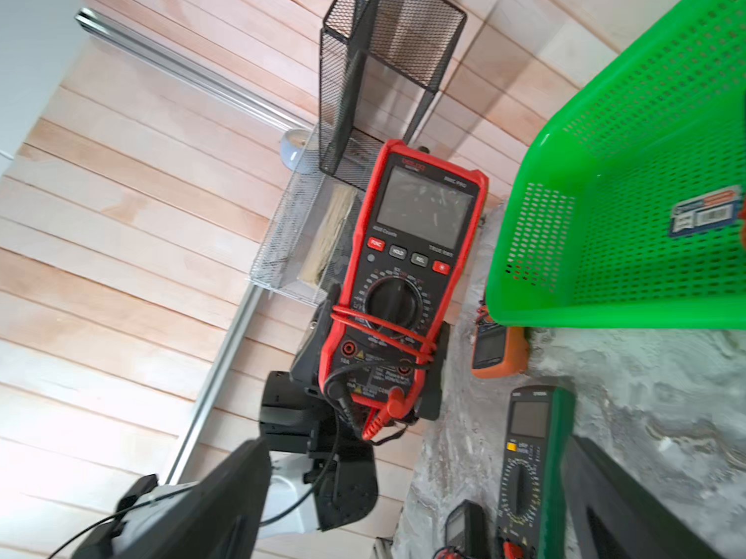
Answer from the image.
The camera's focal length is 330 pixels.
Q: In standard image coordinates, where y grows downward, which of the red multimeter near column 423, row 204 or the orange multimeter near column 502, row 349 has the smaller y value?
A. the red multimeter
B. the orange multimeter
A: A
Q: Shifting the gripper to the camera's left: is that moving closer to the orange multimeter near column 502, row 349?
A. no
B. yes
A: A
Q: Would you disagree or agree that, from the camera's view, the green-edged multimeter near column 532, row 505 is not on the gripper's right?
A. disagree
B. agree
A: A
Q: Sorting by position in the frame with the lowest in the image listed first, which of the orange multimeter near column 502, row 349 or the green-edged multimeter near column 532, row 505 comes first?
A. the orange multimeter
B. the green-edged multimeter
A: B
